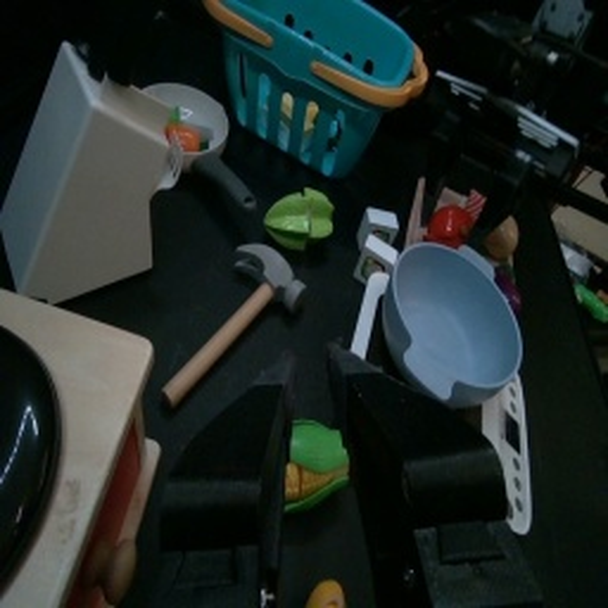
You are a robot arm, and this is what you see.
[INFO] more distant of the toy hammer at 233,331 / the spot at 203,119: the spot at 203,119
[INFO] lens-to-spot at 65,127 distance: 25.6 cm
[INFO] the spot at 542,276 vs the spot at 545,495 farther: the spot at 542,276
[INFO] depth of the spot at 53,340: 17.4 cm
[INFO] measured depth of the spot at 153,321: 32.2 cm
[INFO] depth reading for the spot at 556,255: 57.1 cm
